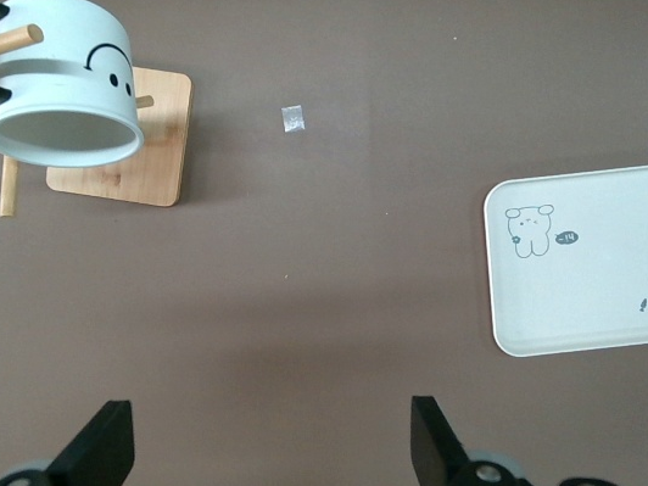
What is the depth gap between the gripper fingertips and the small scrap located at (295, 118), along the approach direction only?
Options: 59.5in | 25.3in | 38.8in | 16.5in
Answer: 16.5in
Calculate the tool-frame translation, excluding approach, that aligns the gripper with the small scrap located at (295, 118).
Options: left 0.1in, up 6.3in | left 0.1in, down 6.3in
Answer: left 0.1in, up 6.3in
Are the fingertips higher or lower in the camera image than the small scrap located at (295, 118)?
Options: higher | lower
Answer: lower
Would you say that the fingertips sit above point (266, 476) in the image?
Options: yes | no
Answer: yes
